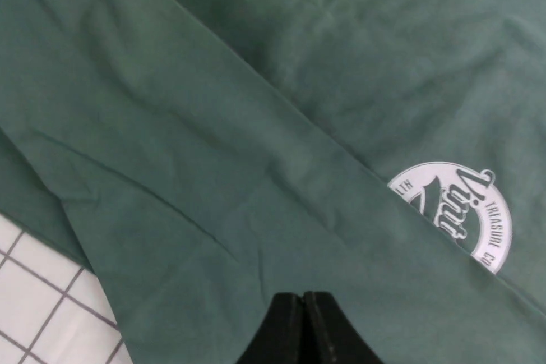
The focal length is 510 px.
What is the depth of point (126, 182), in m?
0.336
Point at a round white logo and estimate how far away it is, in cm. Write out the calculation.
Location: (453, 194)
Endpoints: (421, 164), (511, 238)
Size in pixels = √((511 - 421)² + (238 - 164)²) = 117 px
True size ≈ 6.9 cm
Depth = focal length × true size / size in pixels = 510 × 6.9 / 117 = 30.1 cm
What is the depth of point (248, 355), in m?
0.087
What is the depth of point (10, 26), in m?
0.365
